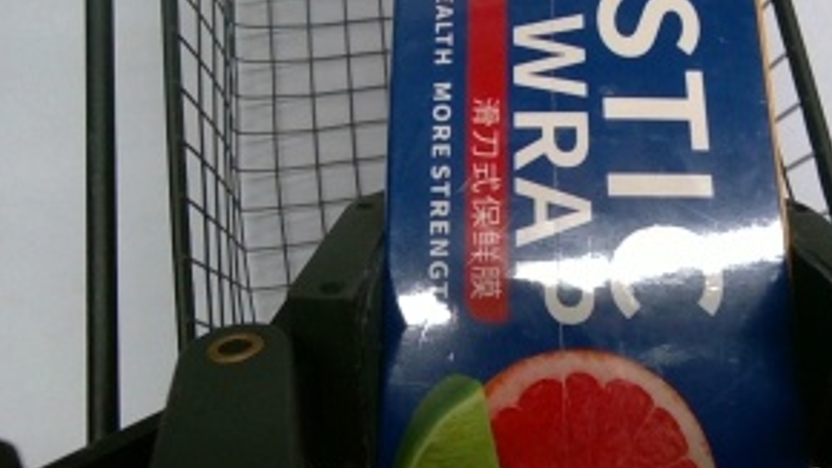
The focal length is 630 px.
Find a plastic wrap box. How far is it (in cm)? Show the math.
Location: (592, 239)
Edges: (388, 226), (787, 226)
Size in pixels = 787 - 388 = 399 px
Physical size ≈ 5.5 cm
Depth = focal length × physical size / size in pixels = 630 × 5.5 / 399 = 8.7 cm
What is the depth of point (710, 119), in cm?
8.9
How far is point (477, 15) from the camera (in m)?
0.09
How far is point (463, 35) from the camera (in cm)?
9.1
